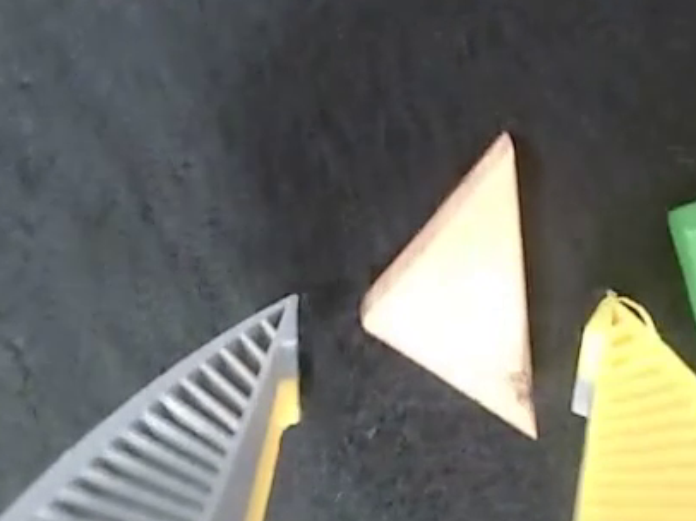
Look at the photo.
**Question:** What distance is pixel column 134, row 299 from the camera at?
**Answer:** around 12.1 cm

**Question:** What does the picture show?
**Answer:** A pale triangular block lies on a dark surface between two gripper fingers, with part of a green object at the right edge.

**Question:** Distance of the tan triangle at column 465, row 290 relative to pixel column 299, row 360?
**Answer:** around 2.9 cm

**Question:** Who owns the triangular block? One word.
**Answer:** Unknown

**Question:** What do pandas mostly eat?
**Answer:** Bamboo

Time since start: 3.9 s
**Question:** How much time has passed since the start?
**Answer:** 3.9 seconds have passed since the start.

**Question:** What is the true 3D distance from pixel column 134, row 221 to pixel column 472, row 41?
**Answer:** around 5.5 cm

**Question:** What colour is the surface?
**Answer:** Dark grey, nearly black

